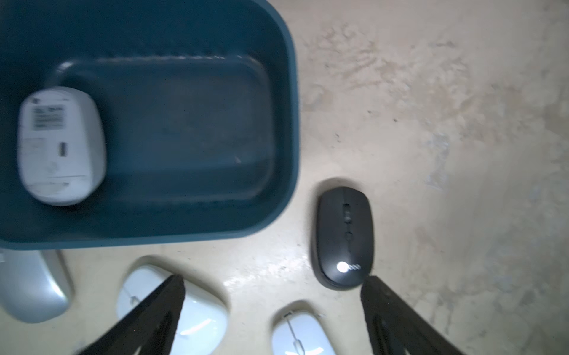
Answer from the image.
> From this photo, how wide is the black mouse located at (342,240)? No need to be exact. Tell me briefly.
About 6 cm, judging by the image.
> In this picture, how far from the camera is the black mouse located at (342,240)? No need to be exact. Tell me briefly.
Maybe 19 cm.
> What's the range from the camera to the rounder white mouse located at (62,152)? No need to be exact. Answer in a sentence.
It's 16 cm away.
